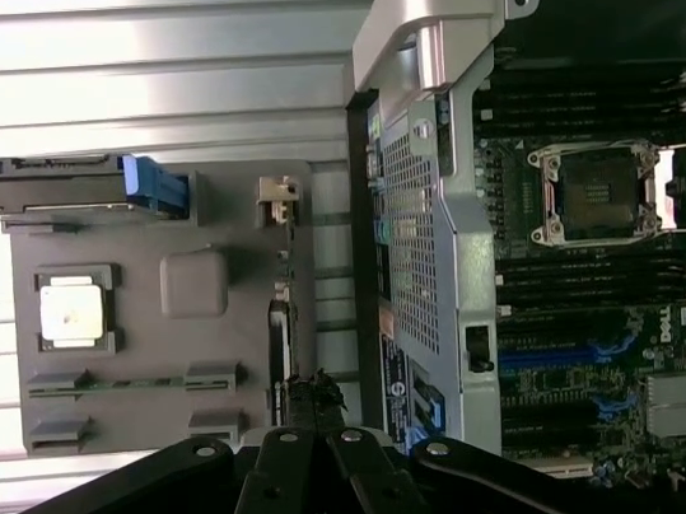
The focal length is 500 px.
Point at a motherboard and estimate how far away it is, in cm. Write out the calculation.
Pixel: (586, 152)
Edge pixels: (585, 69), (585, 477)
Size in pixels = 477 − 69 = 408 px
True size ≈ 29.4 cm
Distance = focal length × true size / size in pixels = 500 × 29.4 / 408 = 36.0 cm
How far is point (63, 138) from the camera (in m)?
0.36
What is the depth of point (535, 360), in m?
0.36
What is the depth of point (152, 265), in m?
0.36
